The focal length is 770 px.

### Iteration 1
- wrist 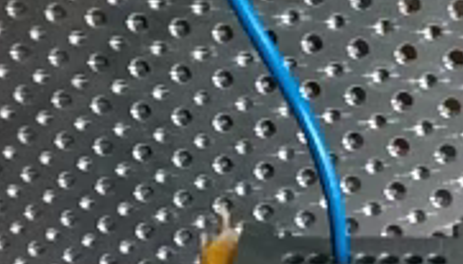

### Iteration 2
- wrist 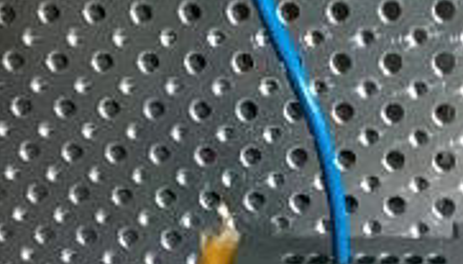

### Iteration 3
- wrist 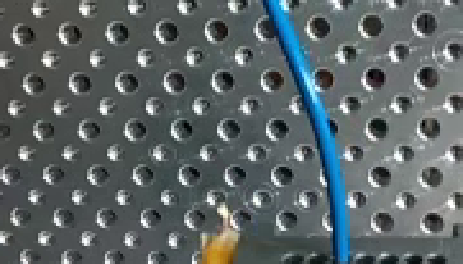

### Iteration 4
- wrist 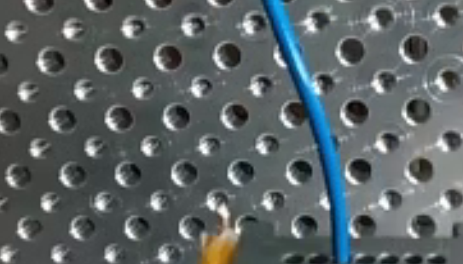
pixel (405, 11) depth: 232 millimeters
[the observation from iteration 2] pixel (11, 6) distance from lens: 337 millimeters
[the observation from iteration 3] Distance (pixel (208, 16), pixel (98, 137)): 73 millimeters
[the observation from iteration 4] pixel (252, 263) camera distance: 120 millimeters
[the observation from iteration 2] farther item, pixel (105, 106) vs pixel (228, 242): pixel (105, 106)
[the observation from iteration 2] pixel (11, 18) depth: 342 millimeters
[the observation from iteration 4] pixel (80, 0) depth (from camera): 260 millimeters
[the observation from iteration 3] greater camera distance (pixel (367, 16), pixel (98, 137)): pixel (98, 137)
